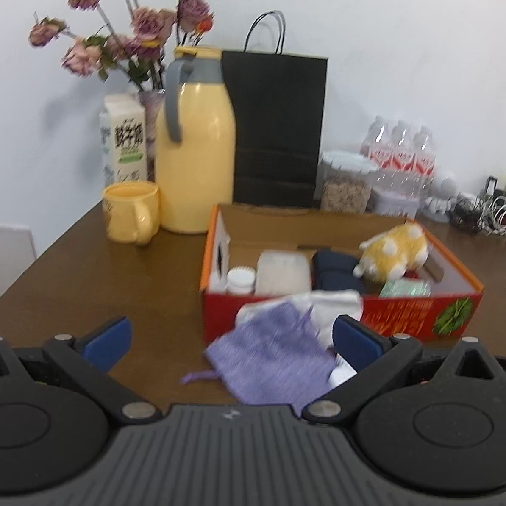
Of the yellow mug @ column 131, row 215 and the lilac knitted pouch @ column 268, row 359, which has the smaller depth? The lilac knitted pouch.
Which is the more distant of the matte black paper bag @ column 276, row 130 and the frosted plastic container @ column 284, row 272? The matte black paper bag.
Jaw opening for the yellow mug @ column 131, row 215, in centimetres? Roughly 9.5 cm.
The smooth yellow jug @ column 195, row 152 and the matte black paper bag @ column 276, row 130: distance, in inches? Roughly 7.9 in.
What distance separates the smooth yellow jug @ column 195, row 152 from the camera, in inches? Roughly 19.0 in.
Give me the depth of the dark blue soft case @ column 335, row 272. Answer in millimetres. Roughly 383 mm.
